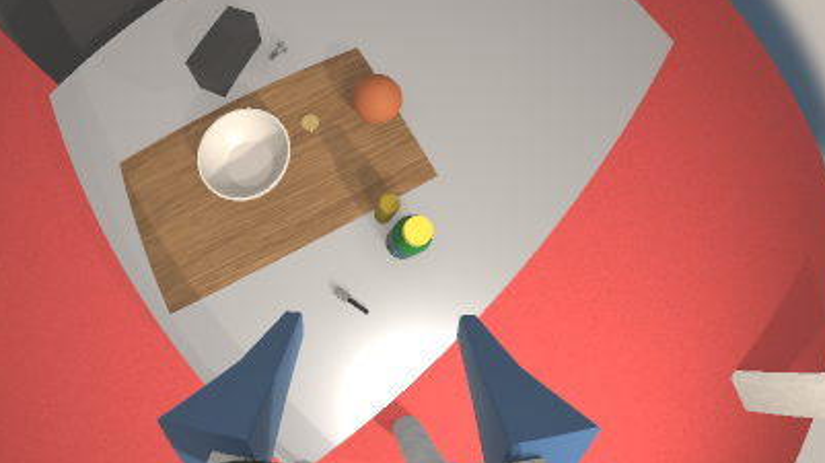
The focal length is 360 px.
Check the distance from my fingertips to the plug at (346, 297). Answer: Roughly 11.4 in.
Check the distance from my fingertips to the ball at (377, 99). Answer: Roughly 13.3 in.
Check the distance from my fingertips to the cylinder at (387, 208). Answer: Roughly 10.1 in.
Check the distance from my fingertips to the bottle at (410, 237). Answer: Roughly 8.6 in.
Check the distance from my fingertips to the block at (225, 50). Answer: Roughly 16.8 in.
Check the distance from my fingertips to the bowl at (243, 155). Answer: Roughly 14.9 in.
